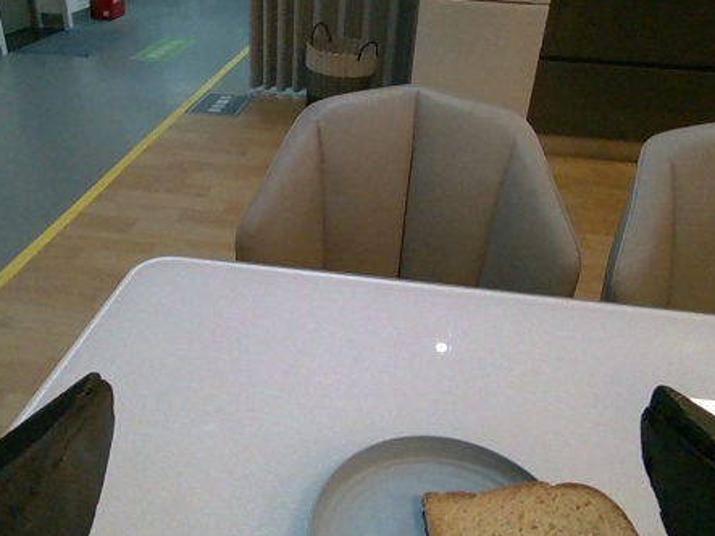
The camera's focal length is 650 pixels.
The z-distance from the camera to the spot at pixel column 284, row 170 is 0.899 m.
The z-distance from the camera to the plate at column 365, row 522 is 0.495 m.
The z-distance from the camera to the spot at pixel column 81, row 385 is 0.090 m.
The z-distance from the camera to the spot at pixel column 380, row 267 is 0.974 m.
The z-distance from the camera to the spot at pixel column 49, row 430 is 0.080 m.
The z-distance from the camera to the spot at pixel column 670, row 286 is 0.926 m.
